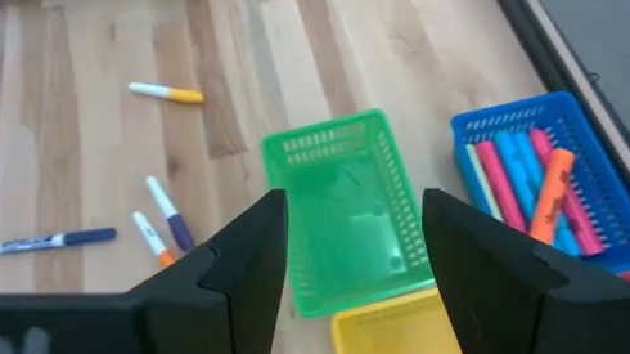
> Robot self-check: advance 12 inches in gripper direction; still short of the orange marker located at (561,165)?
nope
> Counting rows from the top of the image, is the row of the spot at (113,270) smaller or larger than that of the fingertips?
The row number is larger for the spot at (113,270).
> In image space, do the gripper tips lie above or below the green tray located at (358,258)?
The gripper tips appear above the green tray located at (358,258) in the frame.
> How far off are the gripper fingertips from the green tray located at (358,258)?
About 28.7 centimetres straight-line.
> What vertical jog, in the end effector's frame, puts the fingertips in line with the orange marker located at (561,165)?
Move the gripper 10.1 centimetres down.
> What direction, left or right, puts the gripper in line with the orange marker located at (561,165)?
Right, as far as I can tell.
